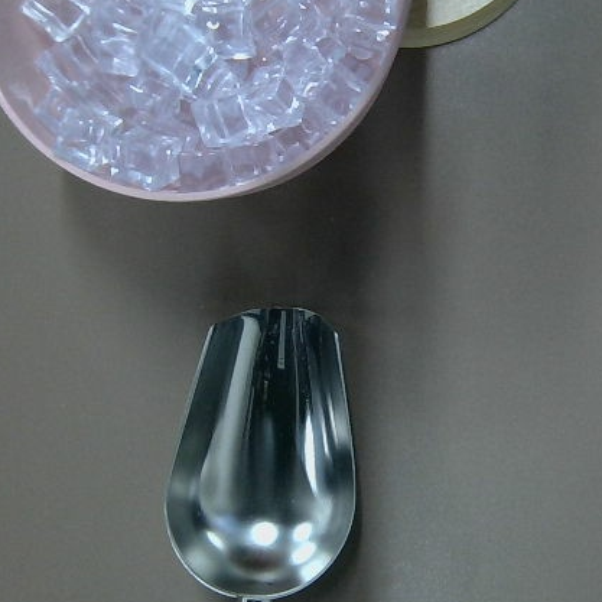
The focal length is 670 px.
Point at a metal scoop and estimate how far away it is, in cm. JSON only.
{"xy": [259, 503], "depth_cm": 34.9}
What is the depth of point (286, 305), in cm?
37.5
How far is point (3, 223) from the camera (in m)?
0.39
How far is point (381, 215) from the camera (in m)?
0.37
